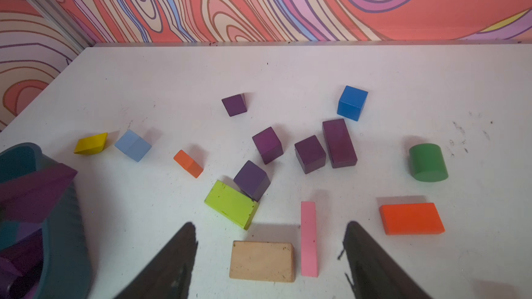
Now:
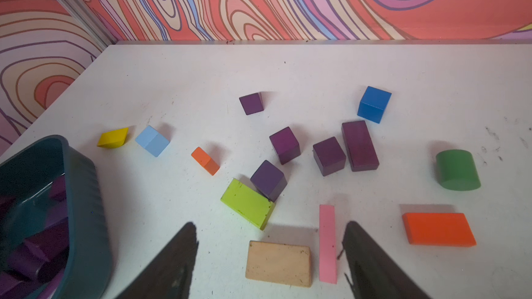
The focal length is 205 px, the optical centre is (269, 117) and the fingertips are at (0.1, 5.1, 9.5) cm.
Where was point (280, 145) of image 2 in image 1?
[262, 145]
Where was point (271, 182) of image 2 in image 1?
[255, 182]
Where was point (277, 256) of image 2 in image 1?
[260, 254]
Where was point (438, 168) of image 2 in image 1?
[411, 161]
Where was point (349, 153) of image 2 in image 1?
[329, 151]
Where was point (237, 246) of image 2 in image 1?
[221, 247]
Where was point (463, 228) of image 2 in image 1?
[433, 216]
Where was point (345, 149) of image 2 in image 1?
[325, 147]
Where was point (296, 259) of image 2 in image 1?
[278, 255]
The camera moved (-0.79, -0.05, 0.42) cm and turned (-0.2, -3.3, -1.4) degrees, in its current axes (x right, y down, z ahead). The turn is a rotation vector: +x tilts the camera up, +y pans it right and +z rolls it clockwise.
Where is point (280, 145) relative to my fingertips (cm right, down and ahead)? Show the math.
In image 1: (262, 145)
Lens distortion: small
Without the rotation = (262, 145) rotated by (0.2, 3.3, 1.4) degrees = (273, 144)
Shift in x = 273 − 280 = -7 px, too small to triangulate
Depth ≈ 26.5 cm
Right of the camera ≈ 1.4 cm
Down from the camera ≈ 3.4 cm
Offset = (right, down, depth) − fingertips = (1.4, 3.4, 26.5) − (0.1, 5.1, 9.5) = (1.3, -1.7, 17.0) cm
Would closing now pinch that exact spot? no
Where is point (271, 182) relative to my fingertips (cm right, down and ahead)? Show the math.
In image 1: (255, 182)
Lens distortion: small
Without the rotation = (255, 182) rotated by (0.2, 3.3, 1.4) degrees = (265, 181)
Shift in x = 265 − 271 = -6 px, too small to triangulate
Depth ≈ 23.9 cm
Right of the camera ≈ 0.3 cm
Down from the camera ≈ 7.1 cm
Offset = (right, down, depth) − fingertips = (0.3, 7.1, 23.9) − (0.1, 5.1, 9.5) = (0.2, 2.0, 14.4) cm
Would closing now pinch that exact spot? no
